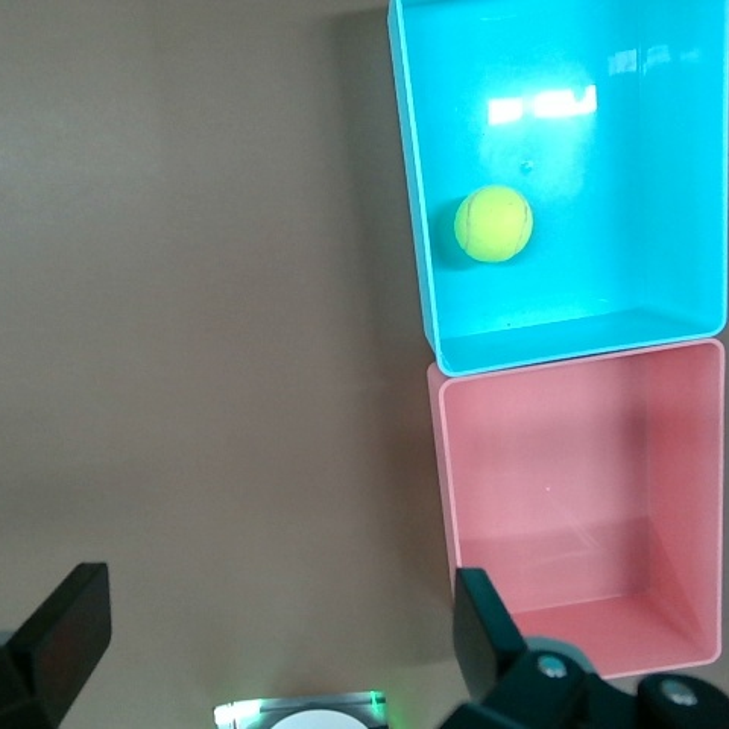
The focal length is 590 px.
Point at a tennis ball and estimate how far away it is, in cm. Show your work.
Location: (492, 224)
Endpoints: (454, 224), (532, 224)
Apparent size = 532 - 454 = 78 px
True size ~ 6.5 cm
Depth = focal length * true size / apparent size = 590 * 6.5 / 78 = 49.2 cm
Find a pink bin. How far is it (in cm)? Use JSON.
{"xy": [583, 463], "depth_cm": 61.3}
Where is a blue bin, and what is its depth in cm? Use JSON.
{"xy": [586, 105], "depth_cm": 53.4}
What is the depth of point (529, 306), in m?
0.574
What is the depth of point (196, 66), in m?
0.513
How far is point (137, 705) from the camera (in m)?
0.663
